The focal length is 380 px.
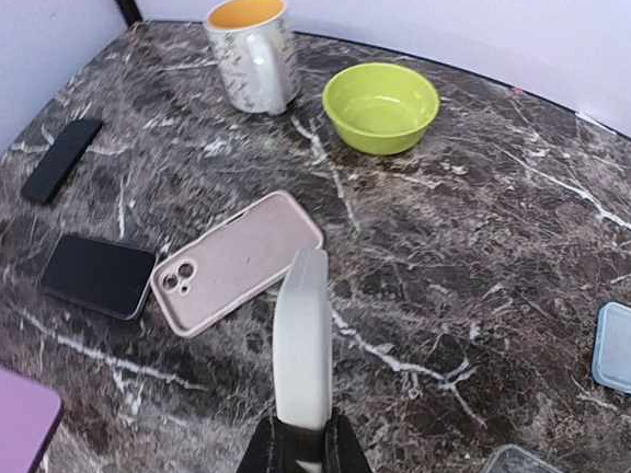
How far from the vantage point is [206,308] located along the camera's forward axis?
1.002ft

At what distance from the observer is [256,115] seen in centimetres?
42.0

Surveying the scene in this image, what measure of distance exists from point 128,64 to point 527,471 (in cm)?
73.2

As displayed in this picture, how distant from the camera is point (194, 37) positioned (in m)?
0.54

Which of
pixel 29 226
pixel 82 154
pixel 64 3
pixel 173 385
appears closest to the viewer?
pixel 173 385

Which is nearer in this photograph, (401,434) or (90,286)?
(401,434)

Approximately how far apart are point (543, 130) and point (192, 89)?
0.45m

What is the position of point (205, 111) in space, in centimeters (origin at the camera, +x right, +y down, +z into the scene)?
(-13.6, -15.6, 43.5)

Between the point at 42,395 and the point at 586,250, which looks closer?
the point at 42,395

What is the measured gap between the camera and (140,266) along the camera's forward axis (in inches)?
12.83

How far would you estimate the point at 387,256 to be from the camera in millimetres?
319

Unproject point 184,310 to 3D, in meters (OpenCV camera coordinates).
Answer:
(-0.113, 0.064, 0.307)

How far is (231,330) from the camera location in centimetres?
29.9

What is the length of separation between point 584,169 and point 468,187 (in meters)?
0.16

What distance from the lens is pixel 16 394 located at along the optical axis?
147 mm

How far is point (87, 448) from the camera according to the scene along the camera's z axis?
0.25m

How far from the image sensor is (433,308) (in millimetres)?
293

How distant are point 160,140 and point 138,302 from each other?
0.686ft

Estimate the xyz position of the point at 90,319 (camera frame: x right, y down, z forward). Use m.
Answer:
(-0.217, 0.080, 0.312)

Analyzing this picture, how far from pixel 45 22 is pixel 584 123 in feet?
2.84

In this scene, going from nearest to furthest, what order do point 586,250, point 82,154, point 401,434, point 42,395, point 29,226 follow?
point 42,395, point 401,434, point 586,250, point 29,226, point 82,154

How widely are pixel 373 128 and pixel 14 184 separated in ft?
1.65

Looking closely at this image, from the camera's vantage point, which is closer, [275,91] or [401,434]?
[401,434]
